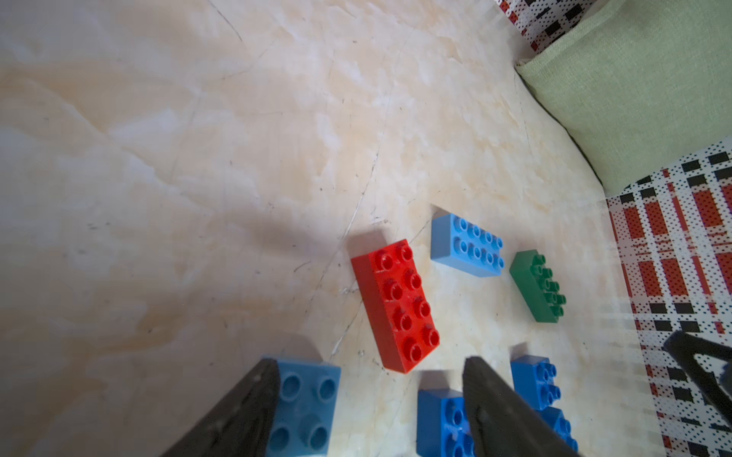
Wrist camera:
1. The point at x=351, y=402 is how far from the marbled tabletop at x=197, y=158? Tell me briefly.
roughly 137 millimetres
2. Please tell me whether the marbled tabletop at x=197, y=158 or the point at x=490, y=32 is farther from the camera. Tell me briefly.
The point at x=490, y=32 is further.
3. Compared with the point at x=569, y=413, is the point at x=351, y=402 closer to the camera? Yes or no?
Yes
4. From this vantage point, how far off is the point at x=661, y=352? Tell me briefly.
497 millimetres, roughly.
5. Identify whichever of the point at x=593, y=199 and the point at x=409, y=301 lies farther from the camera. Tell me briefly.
That would be the point at x=593, y=199.
